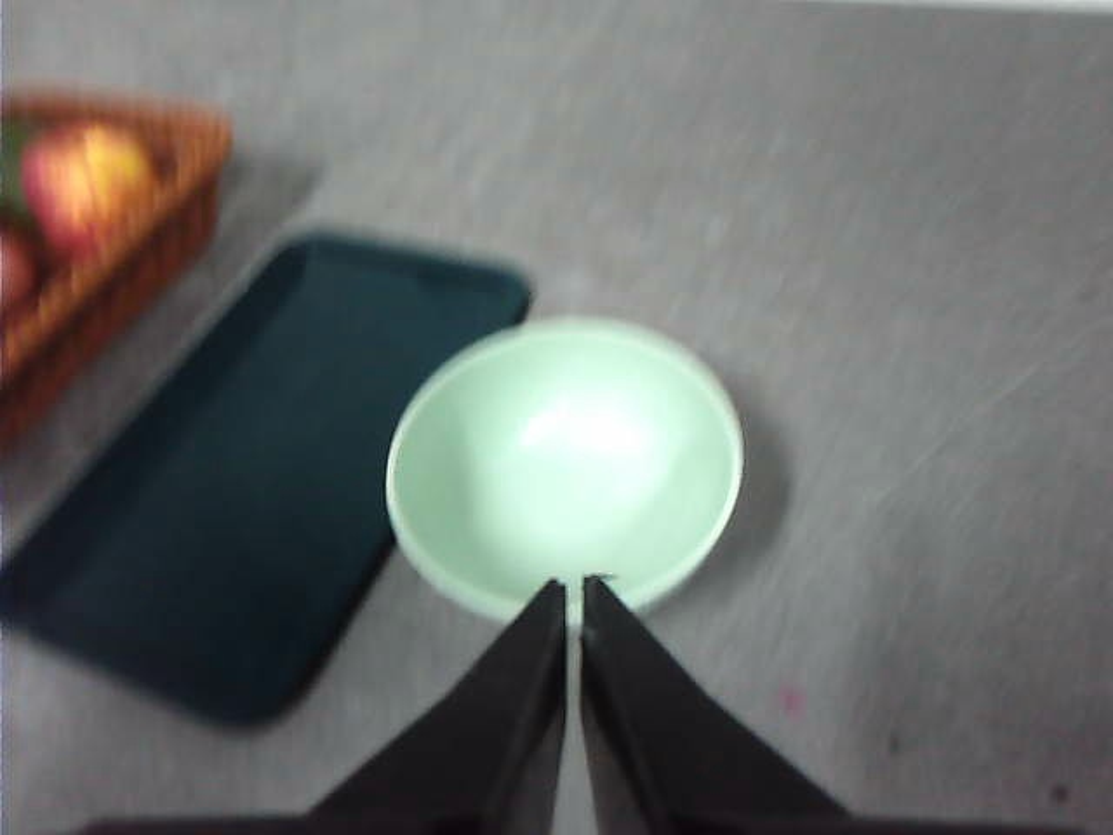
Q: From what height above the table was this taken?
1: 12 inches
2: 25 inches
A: 1
